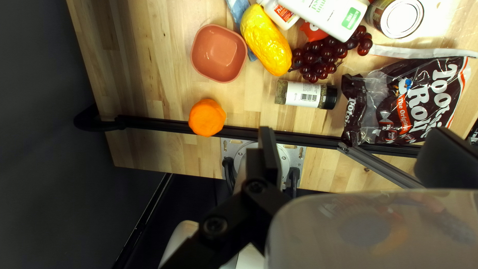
1. How wide do my fingers need to spread to hold the spice jar seen at x=296, y=93?
I'd estimate 40mm.
2. How long is the spice jar seen at x=296, y=93 at its longest point?
106mm or so.
3. What's the 3D distance the pink bowl seen at x=219, y=48 to the spice jar seen at x=296, y=93?
roughly 158mm
